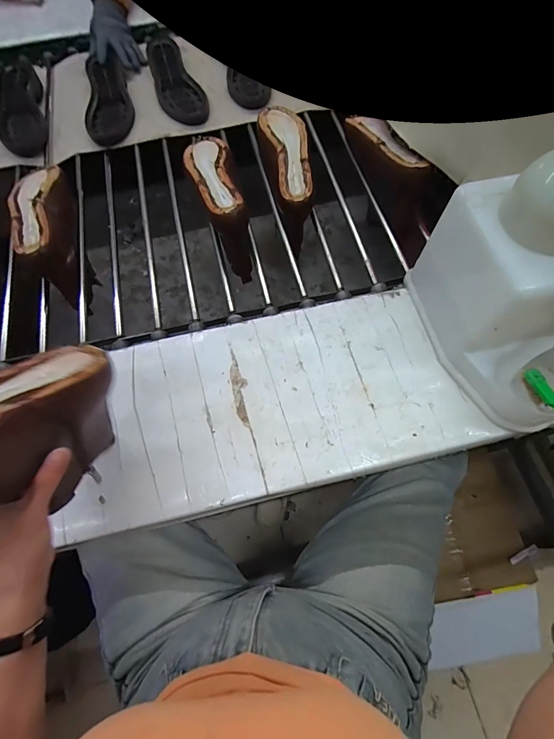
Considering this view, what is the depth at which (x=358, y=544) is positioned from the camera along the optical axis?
1.669 ft

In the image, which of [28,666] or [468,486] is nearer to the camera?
[28,666]

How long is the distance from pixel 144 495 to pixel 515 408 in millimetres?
436

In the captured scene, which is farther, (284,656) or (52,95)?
(52,95)

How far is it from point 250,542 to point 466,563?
607 mm

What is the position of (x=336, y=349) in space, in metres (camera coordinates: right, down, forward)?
(0.082, -0.028, 0.477)

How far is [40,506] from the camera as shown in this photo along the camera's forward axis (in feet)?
0.887

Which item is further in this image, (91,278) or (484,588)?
(484,588)

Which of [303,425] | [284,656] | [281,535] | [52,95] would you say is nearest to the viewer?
[284,656]

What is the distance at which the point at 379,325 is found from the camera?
0.488 metres

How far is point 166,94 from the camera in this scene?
2.465ft

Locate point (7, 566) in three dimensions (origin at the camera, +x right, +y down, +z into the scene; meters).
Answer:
(-0.202, 0.147, 0.261)

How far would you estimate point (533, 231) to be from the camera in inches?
12.93

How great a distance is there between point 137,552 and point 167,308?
18.41 inches

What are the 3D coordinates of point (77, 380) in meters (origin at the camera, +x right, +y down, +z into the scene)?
(-0.177, 0.010, 0.308)

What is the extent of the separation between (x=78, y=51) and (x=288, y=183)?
0.744 meters

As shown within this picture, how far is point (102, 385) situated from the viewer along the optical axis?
0.339 m

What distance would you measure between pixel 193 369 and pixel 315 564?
13.25 inches

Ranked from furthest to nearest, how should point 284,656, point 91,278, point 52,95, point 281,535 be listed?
point 281,535, point 52,95, point 91,278, point 284,656

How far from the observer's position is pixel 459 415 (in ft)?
1.437

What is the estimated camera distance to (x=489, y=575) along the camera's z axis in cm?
84.2

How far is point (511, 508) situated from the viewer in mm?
876

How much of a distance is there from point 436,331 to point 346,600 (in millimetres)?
365
